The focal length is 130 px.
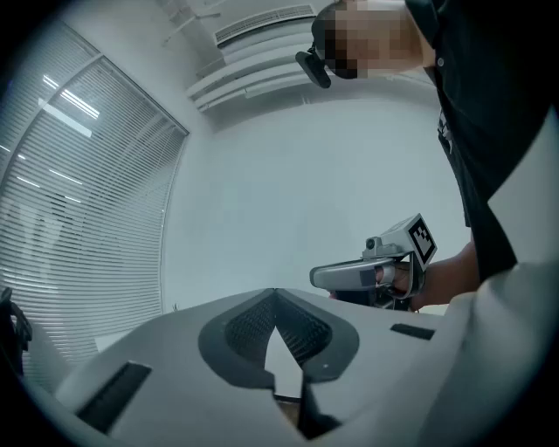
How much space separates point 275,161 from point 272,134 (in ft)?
1.168

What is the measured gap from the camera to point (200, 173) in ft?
3.916

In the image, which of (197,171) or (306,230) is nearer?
(306,230)

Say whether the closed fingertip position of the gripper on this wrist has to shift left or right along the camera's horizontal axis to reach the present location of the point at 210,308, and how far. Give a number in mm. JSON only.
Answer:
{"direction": "left", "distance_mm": 51}

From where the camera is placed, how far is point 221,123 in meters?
1.393

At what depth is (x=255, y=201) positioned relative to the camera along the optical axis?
99.0 centimetres

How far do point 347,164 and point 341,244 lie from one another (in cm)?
58.9

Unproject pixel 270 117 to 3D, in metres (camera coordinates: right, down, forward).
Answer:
(-0.095, -1.134, 1.184)

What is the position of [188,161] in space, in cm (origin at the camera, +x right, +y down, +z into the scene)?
(-85.8, -58.9, 103.2)

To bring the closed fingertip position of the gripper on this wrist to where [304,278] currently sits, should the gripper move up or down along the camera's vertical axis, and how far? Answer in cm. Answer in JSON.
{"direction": "down", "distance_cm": 29.0}

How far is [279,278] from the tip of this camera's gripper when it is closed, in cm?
77.2

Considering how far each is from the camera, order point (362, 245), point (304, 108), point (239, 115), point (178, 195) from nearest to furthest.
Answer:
point (362, 245) < point (178, 195) < point (304, 108) < point (239, 115)

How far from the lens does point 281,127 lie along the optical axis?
1107 mm

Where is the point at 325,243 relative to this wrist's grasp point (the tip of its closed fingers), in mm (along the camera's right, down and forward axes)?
(282, 72, 689)

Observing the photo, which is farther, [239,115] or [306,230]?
[239,115]

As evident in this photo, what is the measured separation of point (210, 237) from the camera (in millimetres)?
1027

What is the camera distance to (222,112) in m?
1.475

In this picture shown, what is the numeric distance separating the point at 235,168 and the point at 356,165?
1018 mm

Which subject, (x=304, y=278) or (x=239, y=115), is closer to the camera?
(x=304, y=278)

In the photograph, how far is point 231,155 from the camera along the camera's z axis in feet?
3.874

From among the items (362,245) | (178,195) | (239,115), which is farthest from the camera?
(239,115)

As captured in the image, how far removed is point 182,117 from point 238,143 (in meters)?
0.650

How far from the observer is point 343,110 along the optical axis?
99.1 cm

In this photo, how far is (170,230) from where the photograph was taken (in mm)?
843

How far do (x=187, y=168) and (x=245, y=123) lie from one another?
31.96 inches

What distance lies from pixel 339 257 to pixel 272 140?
1126 mm

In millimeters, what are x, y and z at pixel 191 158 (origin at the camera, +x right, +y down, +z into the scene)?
(-855, -636, 1076)
